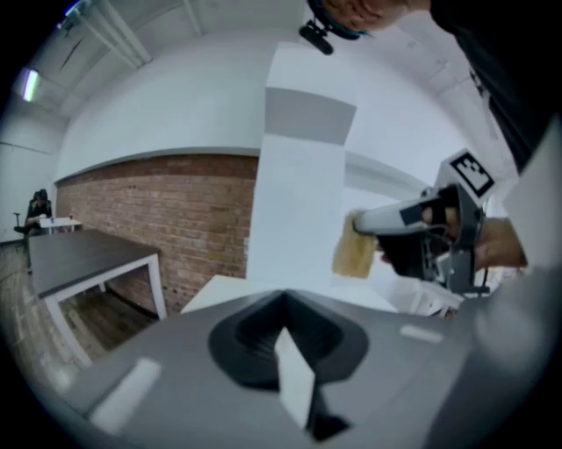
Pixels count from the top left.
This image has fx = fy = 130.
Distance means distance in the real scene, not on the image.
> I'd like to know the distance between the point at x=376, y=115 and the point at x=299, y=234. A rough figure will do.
93 centimetres.
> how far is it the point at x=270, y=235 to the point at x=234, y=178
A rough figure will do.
43 centimetres.
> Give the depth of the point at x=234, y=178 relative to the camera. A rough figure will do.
74 centimetres.
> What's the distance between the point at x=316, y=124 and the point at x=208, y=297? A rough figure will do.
82 centimetres.
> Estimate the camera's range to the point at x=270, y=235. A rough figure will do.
58 centimetres.
